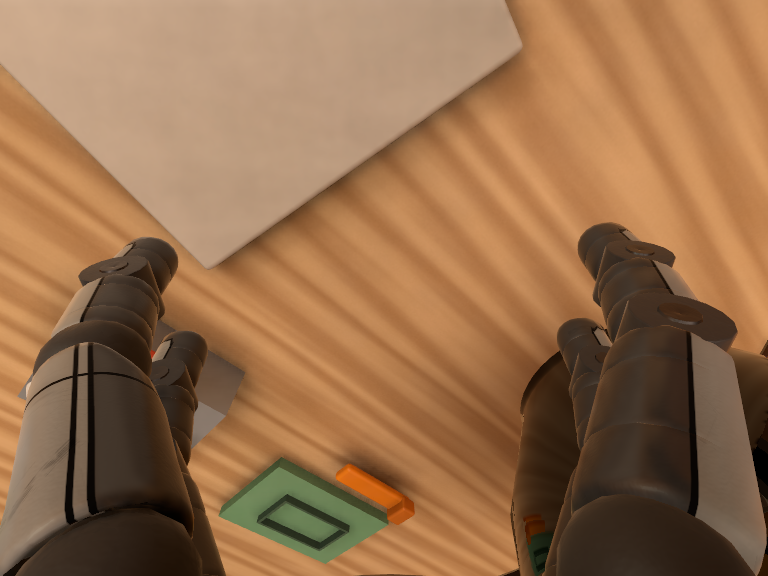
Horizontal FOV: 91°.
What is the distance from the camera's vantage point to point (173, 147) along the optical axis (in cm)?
24.3

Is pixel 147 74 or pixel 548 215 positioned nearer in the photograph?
pixel 147 74

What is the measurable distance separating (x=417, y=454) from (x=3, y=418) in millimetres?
423

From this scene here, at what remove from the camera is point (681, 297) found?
0.08 m

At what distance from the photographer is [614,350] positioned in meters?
0.07

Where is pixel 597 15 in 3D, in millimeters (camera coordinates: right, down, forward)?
(127, -162, 227)

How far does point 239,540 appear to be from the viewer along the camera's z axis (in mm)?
493

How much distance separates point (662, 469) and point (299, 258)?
278mm

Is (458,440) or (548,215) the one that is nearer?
(548,215)

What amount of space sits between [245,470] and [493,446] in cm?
27.6

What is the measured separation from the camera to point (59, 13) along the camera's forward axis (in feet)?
0.69

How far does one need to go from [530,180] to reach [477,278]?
84mm

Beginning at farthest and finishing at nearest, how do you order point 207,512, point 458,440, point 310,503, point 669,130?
point 207,512 > point 310,503 > point 458,440 > point 669,130

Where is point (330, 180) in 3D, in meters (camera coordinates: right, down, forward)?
(-0.036, -0.072, 0.255)

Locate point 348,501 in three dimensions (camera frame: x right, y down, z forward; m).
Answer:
(-0.041, 0.245, 0.436)

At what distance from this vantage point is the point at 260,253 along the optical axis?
29.8 centimetres

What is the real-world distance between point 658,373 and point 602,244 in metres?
0.06

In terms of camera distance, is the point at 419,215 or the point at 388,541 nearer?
the point at 419,215

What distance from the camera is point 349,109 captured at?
23.4cm

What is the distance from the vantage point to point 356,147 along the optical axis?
0.24 metres

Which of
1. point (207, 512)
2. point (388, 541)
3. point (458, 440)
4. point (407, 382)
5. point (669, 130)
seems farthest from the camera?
point (388, 541)

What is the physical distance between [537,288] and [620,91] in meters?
0.15

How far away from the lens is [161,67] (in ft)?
0.73
